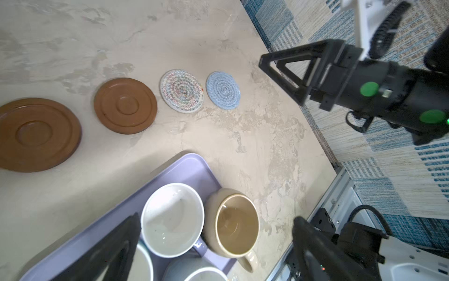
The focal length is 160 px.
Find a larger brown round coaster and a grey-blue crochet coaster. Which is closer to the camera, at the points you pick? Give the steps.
Larger brown round coaster: pixel (39, 126), depth: about 24.6 cm
Grey-blue crochet coaster: pixel (222, 87), depth: about 42.8 cm
Depths: 24.6 < 42.8
Answer: larger brown round coaster
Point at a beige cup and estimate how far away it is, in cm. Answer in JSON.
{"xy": [231, 219], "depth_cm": 30.4}
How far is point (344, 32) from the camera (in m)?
0.447
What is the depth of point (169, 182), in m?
0.308
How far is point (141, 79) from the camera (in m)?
0.345
